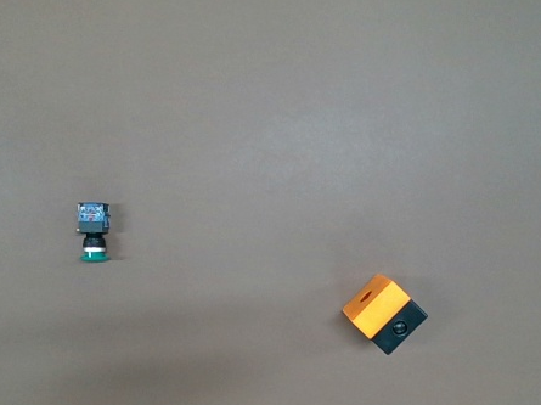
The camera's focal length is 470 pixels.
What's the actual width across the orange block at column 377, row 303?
71 millimetres
